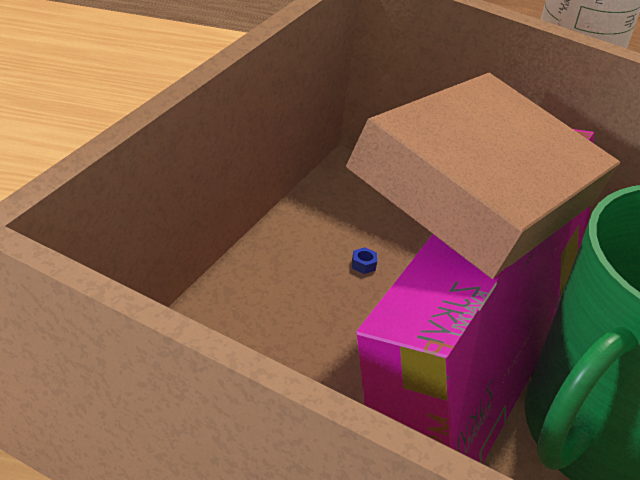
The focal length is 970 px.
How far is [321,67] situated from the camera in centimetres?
53.7

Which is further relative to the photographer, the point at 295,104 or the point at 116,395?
the point at 295,104

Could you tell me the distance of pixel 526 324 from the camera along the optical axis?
1.435 feet

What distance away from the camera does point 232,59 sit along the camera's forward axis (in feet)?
1.463

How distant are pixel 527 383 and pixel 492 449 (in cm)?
4.8

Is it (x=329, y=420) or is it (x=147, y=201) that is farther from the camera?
(x=147, y=201)

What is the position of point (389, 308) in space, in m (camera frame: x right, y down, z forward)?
(0.027, 0.027, 0.378)

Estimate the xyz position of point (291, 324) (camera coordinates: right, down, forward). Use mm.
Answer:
(-14, 42, 484)

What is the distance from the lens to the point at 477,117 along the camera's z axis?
43.5cm

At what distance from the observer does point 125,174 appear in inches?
15.68

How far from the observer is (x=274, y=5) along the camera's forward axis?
2.722m

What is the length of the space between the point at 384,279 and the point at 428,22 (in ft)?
0.473

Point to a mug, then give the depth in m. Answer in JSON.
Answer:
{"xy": [572, 332], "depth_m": 0.402}

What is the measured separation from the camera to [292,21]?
0.481 meters

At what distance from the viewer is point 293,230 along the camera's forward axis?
541mm

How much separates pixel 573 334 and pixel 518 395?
0.196 ft

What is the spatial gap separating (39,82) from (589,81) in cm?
35.0

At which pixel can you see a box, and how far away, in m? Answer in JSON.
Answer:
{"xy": [482, 169], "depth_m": 0.398}

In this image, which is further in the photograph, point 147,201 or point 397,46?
point 397,46
